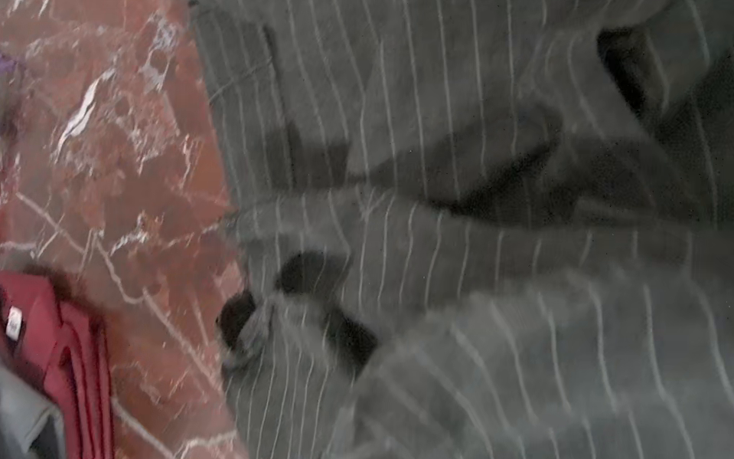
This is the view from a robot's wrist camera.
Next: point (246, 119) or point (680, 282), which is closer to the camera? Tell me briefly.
Point (680, 282), I think.
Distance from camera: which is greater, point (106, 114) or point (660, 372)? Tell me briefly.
Point (106, 114) is farther.
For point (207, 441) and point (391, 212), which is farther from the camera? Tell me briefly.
Point (207, 441) is deeper.
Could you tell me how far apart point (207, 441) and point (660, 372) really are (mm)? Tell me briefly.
About 289 millimetres apart.
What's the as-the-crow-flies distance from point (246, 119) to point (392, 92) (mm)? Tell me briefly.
Close to 99 millimetres.
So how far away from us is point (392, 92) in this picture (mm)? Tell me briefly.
213 millimetres or so.
